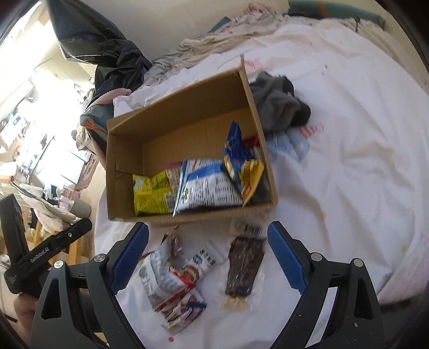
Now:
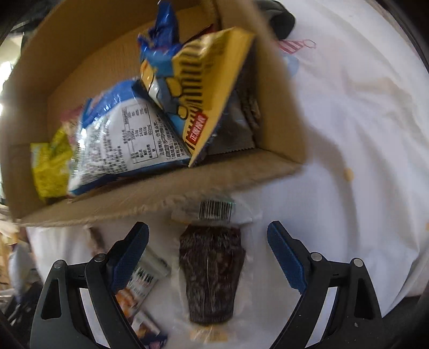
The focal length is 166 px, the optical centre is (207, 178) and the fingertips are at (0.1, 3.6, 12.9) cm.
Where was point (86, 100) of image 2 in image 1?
[184, 160]
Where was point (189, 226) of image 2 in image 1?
[237, 237]
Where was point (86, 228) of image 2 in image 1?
[174, 227]
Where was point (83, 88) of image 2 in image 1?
[176, 148]
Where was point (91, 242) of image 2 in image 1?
[172, 236]
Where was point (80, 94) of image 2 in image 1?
[172, 151]
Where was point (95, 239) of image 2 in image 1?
[176, 235]
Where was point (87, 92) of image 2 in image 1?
[179, 151]
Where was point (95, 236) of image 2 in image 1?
[176, 233]
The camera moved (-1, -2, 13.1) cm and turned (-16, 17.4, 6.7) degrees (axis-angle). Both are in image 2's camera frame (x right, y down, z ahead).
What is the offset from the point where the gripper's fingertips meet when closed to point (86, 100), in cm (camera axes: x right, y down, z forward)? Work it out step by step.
Match in image 1: (184, 160)
Lens distortion: too large to triangulate
Estimated depth ≈ 14.2 cm
Right of the camera ≈ -14.6 cm
Down from the camera ≈ -9.4 cm
Offset = (right, down, depth) - fingertips = (-14.6, -9.4, 14.2) - (0.1, 3.6, 12.9) = (-14.7, -13.0, 1.3) cm
If I closed now, would that point be between the fingertips? no
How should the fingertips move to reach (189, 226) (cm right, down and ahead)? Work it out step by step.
Match in image 1: (237, 237)
Lens distortion: too large to triangulate
Estimated depth ≈ 12.0 cm
Right of the camera ≈ -1.4 cm
Down from the camera ≈ 3.6 cm
Offset = (right, down, depth) - fingertips = (-1.4, 3.6, 12.0) - (0.1, 3.6, 12.9) = (-1.5, 0.0, -0.9) cm
If I closed now, would that point be between the fingertips? yes
